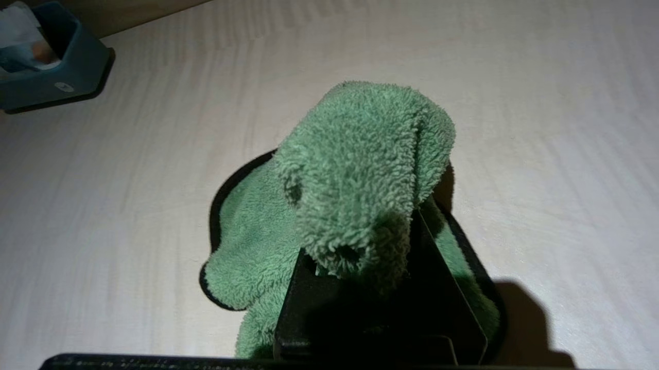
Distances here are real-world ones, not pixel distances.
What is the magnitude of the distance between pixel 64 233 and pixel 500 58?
1.081ft

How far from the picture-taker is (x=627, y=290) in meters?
0.15

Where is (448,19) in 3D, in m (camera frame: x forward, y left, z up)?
(0.235, -0.083, 0.120)

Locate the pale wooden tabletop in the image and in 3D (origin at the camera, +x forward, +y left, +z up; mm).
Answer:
(541, 129), at (185, -117, 34)

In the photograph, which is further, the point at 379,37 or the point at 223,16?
the point at 223,16

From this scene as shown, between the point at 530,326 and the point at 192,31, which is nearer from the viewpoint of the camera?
the point at 530,326

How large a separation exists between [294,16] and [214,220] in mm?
183

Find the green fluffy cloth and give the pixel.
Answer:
(355, 169)

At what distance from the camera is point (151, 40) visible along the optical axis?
0.32 meters

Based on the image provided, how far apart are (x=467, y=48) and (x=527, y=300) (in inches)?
6.30

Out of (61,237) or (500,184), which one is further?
(61,237)

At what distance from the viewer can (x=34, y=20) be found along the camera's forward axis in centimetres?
28.8

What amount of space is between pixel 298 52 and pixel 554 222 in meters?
0.21

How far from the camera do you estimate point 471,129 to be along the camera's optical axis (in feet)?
0.65

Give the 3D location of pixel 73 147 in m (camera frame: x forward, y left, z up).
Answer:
(0.287, 0.222, 0.036)

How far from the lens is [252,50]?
0.28 metres

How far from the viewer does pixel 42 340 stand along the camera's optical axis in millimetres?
214

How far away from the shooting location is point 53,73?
0.908ft

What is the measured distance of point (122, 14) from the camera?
326 mm
